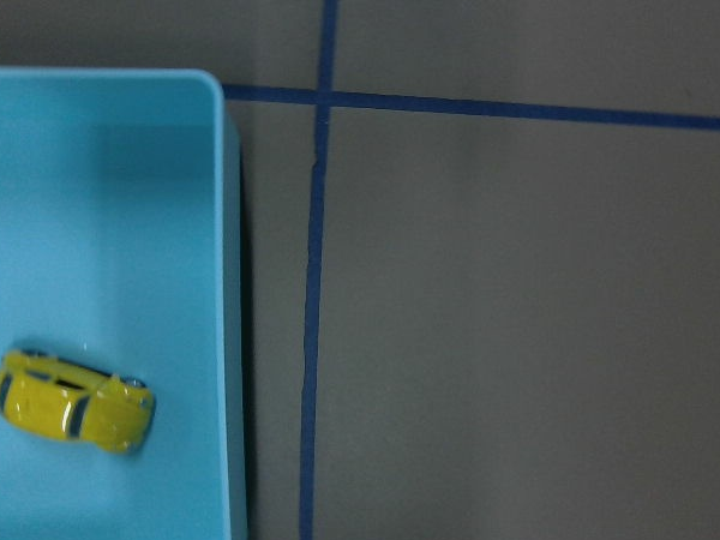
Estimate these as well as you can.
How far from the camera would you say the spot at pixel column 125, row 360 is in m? 0.398 m
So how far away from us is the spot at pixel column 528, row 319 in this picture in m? 0.408 m
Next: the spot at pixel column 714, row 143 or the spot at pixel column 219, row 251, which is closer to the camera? the spot at pixel column 219, row 251
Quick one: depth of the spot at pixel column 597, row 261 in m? 0.406 m
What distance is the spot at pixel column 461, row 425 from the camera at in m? 0.412 m
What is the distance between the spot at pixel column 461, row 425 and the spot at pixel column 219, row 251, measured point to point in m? 0.222 m
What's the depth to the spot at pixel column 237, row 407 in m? 0.345 m
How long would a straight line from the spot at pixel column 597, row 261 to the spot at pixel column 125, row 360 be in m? 0.349 m
